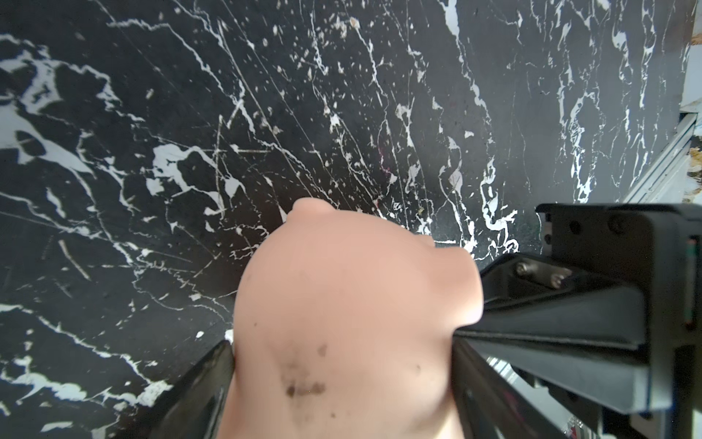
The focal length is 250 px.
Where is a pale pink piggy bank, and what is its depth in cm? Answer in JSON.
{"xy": [354, 300], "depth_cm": 8.2}
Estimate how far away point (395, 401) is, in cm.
7.8
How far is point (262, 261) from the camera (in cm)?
9.2
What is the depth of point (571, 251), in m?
0.126
